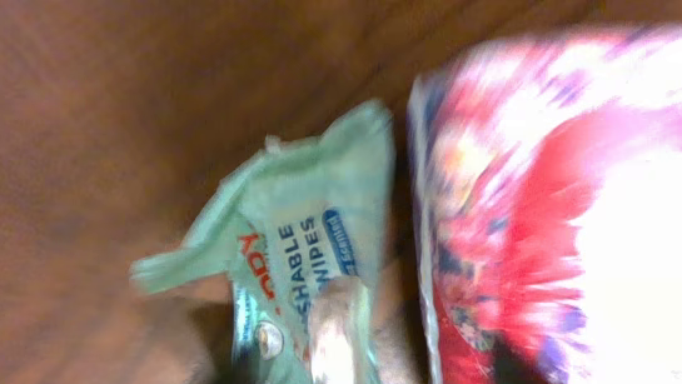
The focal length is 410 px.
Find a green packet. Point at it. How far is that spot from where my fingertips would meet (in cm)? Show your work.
Where the fingertips would meet: pixel (361, 372), depth ≈ 9.5 cm
Green packet: pixel (285, 232), depth ≈ 13.4 cm
Ahead = object depth - fingertip depth = 13.4 - 9.5 = 3.9 cm
Right of the fingertips ≈ -2.5 cm
Down from the fingertips ≈ -3.2 cm
Distance = √(ahead² + right² + down²) = √(3.9² + (-2.5)² + (-3.2)²) = 5.6 cm
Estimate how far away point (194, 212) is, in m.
0.136
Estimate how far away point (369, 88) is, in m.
0.144
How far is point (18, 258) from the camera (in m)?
0.127
